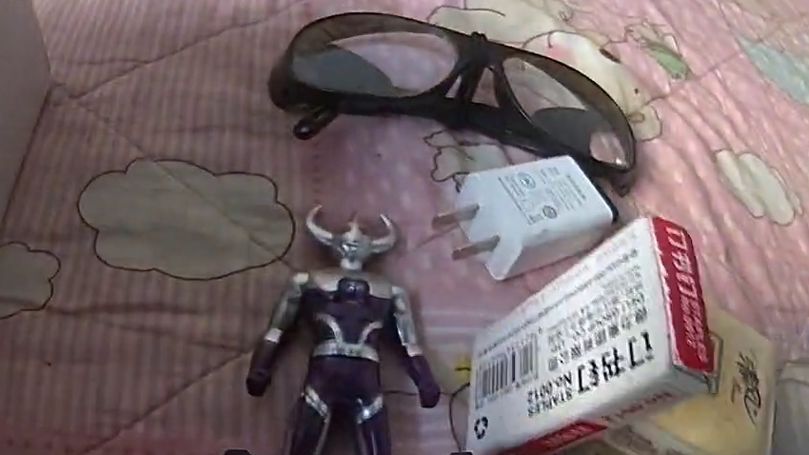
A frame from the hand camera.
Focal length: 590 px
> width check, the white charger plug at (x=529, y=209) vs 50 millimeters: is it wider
no
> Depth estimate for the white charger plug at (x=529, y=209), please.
0.167 meters
